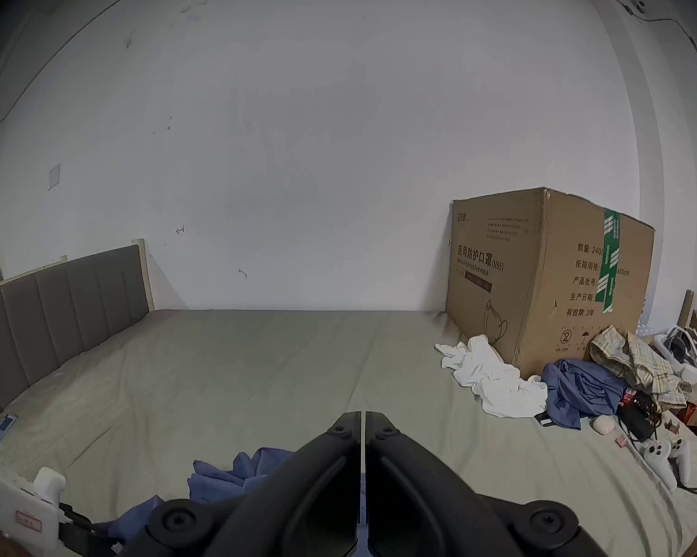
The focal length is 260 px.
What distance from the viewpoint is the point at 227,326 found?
95.9 centimetres

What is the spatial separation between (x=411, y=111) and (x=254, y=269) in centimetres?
98.3

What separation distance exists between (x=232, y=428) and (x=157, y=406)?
221mm

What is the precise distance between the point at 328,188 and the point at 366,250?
311 mm

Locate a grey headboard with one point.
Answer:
[40, 316]

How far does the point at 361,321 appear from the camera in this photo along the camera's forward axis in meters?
1.00

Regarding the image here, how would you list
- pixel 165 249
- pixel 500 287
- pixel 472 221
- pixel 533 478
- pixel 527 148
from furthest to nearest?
pixel 165 249 > pixel 527 148 > pixel 472 221 > pixel 500 287 > pixel 533 478

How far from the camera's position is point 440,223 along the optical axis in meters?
1.08

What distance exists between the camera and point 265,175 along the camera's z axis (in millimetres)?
1062

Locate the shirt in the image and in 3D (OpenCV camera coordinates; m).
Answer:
(235, 475), at (-0.179, 0.294, 0.299)

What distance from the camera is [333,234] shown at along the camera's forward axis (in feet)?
3.63

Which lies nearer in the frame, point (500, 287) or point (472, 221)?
point (500, 287)

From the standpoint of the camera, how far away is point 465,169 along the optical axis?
1.02 m

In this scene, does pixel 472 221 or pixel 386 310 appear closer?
pixel 472 221

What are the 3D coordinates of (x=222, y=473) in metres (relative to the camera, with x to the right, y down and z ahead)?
(-0.201, 0.290, 0.296)

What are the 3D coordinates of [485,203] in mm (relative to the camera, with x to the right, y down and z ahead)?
(434, -252, 749)

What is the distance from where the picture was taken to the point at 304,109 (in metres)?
0.99

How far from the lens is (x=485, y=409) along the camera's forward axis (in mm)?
462

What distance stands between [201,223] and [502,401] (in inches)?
52.23
